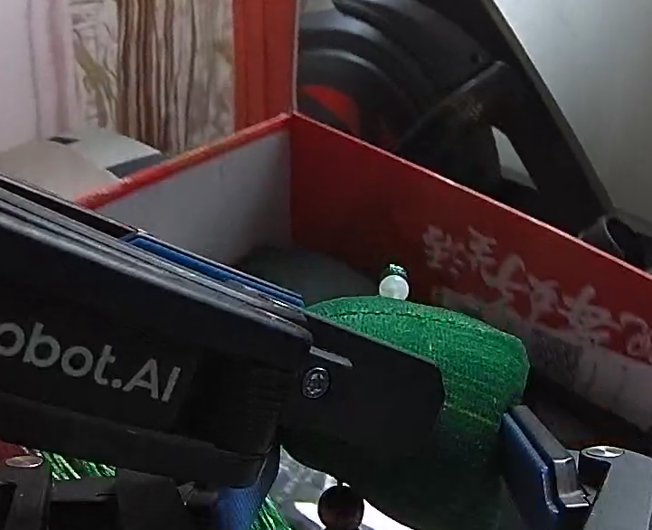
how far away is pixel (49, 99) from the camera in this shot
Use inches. Approximately 22.4 inches.
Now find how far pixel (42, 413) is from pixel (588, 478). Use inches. They're about 3.4 inches apart.
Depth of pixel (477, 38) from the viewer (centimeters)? I'd estimate 76.8 centimeters.
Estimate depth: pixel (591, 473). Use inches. About 4.1 inches from the camera.
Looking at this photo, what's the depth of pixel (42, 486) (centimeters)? I'd say 9.1 centimeters.
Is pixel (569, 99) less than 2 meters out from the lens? Yes
